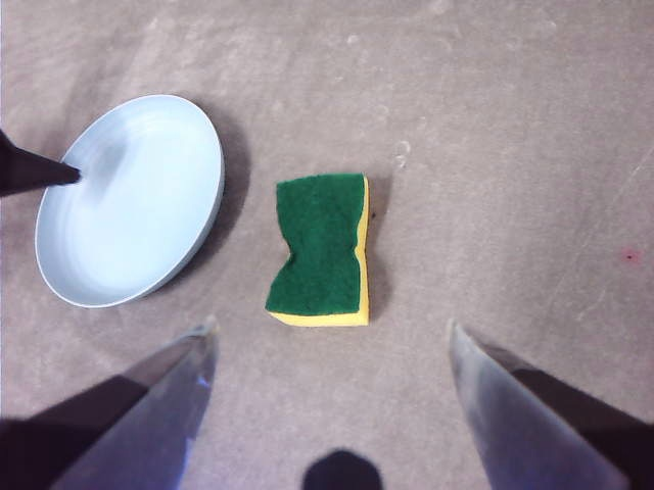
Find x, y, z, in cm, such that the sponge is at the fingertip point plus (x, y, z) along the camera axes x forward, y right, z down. (16.0, -1.0, 0.4)
